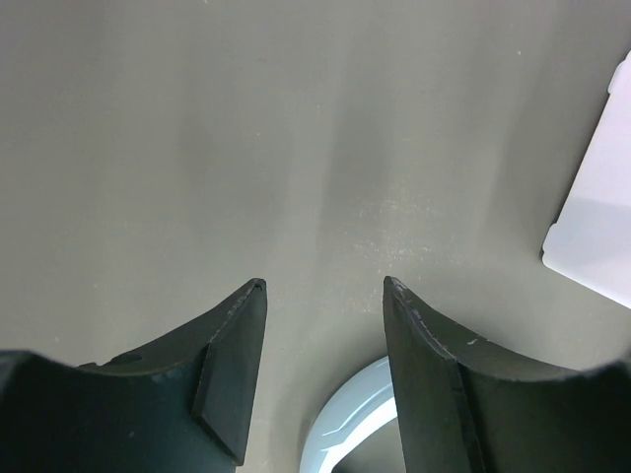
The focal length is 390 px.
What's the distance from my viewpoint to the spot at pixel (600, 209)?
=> 216mm
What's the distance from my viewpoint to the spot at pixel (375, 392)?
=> 221mm
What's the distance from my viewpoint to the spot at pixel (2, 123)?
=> 191mm
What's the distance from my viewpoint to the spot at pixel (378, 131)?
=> 219mm
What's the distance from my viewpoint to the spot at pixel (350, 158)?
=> 220mm
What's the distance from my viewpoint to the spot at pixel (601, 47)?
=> 226mm
